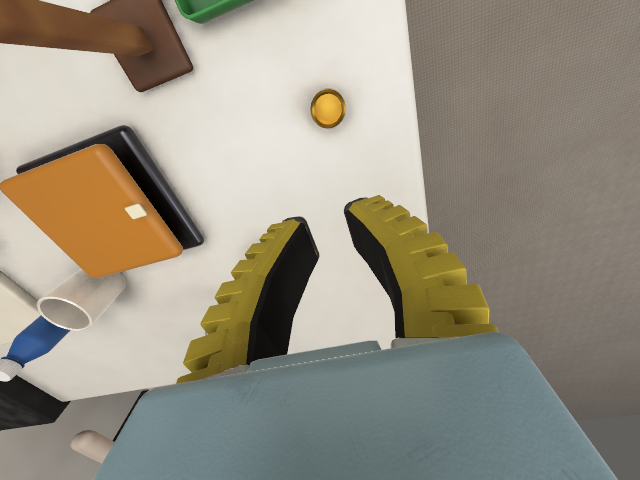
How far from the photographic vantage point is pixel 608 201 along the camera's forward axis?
3.680 ft

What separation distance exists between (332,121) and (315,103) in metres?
0.025

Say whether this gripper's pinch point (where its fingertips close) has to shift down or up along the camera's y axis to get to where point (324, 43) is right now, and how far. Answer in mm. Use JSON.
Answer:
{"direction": "up", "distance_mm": 190}

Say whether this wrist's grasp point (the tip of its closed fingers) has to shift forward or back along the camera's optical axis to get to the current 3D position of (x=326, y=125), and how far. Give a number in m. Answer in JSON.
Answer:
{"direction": "forward", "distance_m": 0.128}

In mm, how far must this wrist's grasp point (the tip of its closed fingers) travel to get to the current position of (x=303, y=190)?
207

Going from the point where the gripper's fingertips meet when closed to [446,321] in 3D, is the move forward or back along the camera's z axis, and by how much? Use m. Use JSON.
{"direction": "back", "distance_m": 0.079}

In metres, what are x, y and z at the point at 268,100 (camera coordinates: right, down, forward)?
(-0.056, -0.152, 0.280)

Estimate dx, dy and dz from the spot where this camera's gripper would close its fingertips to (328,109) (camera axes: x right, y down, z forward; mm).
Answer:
(3, -140, 141)

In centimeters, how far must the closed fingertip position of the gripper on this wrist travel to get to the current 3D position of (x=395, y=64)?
22.3

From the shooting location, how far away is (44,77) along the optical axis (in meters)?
0.274

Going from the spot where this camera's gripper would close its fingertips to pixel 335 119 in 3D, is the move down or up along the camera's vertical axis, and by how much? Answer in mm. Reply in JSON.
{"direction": "up", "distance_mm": 128}

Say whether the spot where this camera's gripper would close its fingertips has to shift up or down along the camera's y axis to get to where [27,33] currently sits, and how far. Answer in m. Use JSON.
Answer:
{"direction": "up", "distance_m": 0.114}

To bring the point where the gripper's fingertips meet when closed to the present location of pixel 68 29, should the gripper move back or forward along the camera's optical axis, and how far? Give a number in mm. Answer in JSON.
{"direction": "forward", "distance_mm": 27}

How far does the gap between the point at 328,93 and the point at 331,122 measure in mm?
29

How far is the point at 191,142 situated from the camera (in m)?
0.307

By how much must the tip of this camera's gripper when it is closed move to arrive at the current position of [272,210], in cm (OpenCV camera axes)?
(-7.1, -3.8, 21.3)

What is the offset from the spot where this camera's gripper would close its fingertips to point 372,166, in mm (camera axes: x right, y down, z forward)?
(59, -88, 176)

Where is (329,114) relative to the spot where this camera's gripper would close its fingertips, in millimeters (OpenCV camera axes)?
(5, -136, 143)

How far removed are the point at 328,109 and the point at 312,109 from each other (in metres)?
0.029

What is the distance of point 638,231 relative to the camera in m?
1.198
